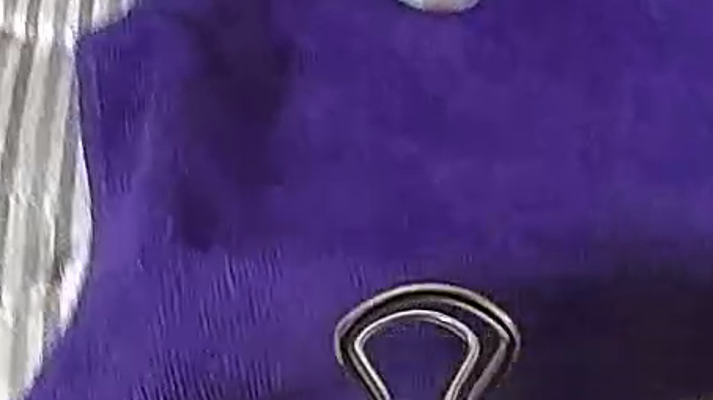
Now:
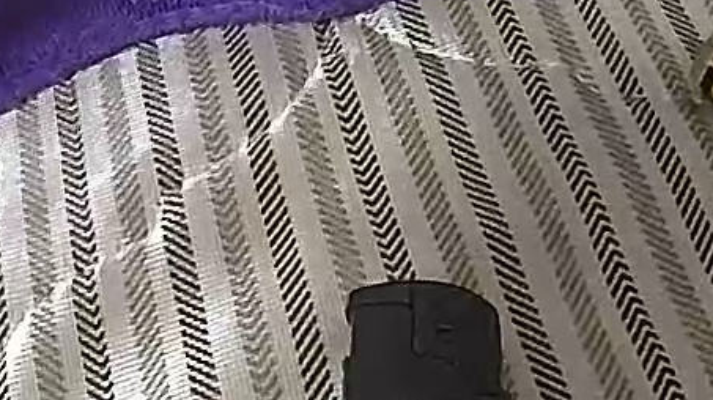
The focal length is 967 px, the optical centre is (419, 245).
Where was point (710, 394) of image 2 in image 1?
out of view
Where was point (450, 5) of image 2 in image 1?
out of view
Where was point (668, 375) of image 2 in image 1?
out of view
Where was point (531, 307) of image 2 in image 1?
out of view
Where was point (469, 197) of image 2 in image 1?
out of view
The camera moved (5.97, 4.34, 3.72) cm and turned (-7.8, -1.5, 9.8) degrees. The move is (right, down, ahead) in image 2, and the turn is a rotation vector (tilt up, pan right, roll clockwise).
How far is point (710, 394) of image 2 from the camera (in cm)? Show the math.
Match in image 1: out of view, so can't triangulate
Depth: about 13.6 cm
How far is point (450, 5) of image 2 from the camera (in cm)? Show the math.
Match in image 1: out of view, so can't triangulate
Depth: about 17.0 cm
